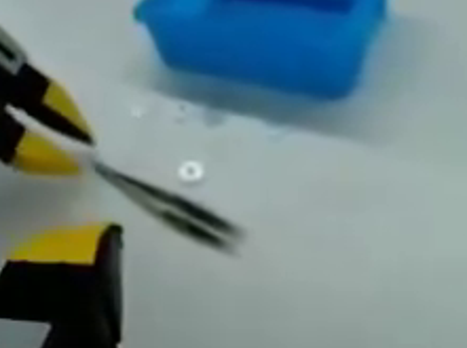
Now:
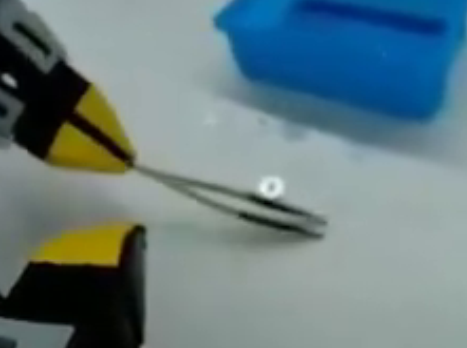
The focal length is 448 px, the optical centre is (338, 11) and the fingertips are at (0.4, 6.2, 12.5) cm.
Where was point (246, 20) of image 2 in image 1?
[166, 10]
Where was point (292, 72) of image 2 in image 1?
[211, 59]
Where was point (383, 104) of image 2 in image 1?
[299, 85]
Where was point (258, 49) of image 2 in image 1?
[178, 38]
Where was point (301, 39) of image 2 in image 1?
[220, 26]
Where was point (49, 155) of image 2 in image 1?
[14, 158]
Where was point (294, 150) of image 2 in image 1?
[214, 135]
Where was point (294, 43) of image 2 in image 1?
[214, 30]
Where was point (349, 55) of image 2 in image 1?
[259, 37]
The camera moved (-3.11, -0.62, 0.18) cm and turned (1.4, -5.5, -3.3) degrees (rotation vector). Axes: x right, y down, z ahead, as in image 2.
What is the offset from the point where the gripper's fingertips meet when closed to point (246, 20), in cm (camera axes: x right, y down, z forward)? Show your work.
Match in image 1: (166, 10)
Lens distortion: too large to triangulate
Estimated depth ≈ 34.9 cm
Right of the camera = (x − centre x) × depth / focal length = (246 − 338) × 34.9 / 448 = -7.2 cm
Down from the camera = (y − centre y) × depth / focal length = (20 − 11) × 34.9 / 448 = 0.7 cm
Offset = (right, down, depth) − fingertips = (-7.2, 0.7, 34.9) − (0.4, 6.2, 12.5) = (-7.6, -5.5, 22.4) cm
Would the fingertips close on that exact spot? no
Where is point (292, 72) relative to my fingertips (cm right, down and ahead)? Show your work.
Match in image 1: (211, 59)
Lens distortion: too large to triangulate
Estimated depth ≈ 31.6 cm
Right of the camera = (x − centre x) × depth / focal length = (292 − 338) × 31.6 / 448 = -3.2 cm
Down from the camera = (y − centre y) × depth / focal length = (72 − 11) × 31.6 / 448 = 4.3 cm
Offset = (right, down, depth) − fingertips = (-3.2, 4.3, 31.6) − (0.4, 6.2, 12.5) = (-3.6, -1.9, 19.1) cm
Would the fingertips close on that exact spot? no
